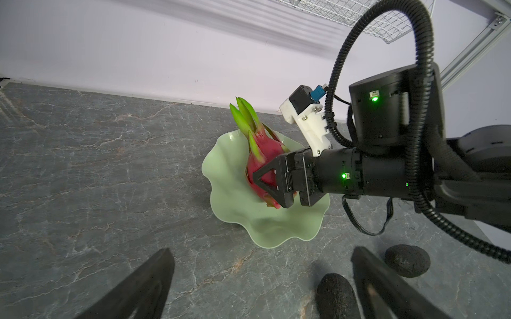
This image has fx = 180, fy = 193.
Find: distance between gripper tips and the dragon fruit. Give it in m. A rough figure will do. 0.21m.
Give the depth of the pale green fruit bowl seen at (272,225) relative to the camera. Give it in m. A rough figure will do. 0.31m.
For alignment with the pale green fruit bowl, what lateral step should the arm take? Give it in m. A rough figure will do. Right: 0.03m.
